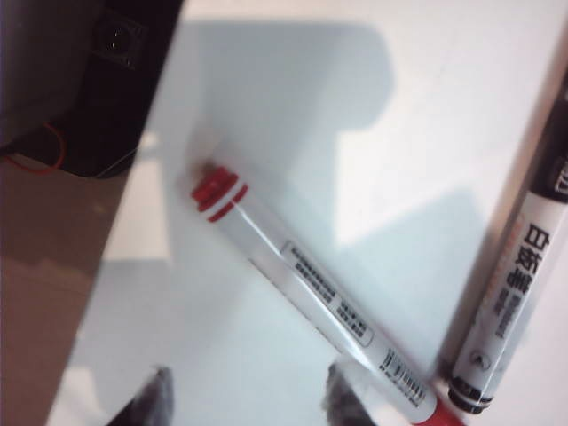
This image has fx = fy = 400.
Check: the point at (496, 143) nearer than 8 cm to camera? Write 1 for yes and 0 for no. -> 0
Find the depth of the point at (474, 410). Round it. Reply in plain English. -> The depth is 15 cm.
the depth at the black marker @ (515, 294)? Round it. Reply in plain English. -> It's roughly 13 cm from the lens.
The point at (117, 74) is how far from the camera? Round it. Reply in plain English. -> Looks like 67 cm.
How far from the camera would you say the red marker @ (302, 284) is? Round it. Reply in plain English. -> It's about 12 cm away.
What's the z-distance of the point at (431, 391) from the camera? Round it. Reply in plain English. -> The camera is 15 cm from the point at (431, 391).
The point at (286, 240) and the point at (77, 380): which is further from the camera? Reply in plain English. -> The point at (77, 380), it's more distant.
